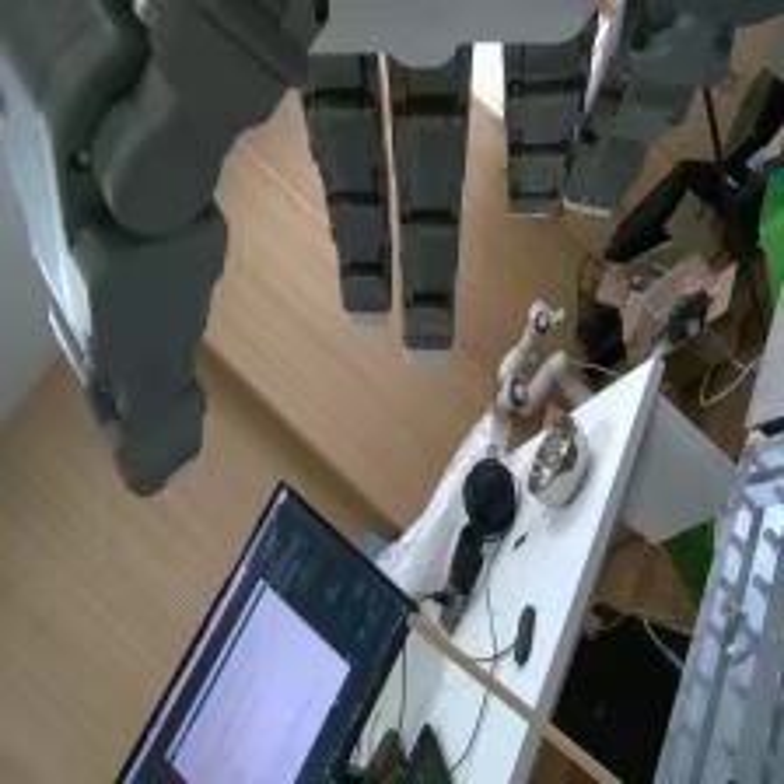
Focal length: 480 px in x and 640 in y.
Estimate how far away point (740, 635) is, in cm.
28.8
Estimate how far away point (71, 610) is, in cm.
230.8
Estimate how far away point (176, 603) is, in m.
2.396
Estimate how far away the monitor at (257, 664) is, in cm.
84.5
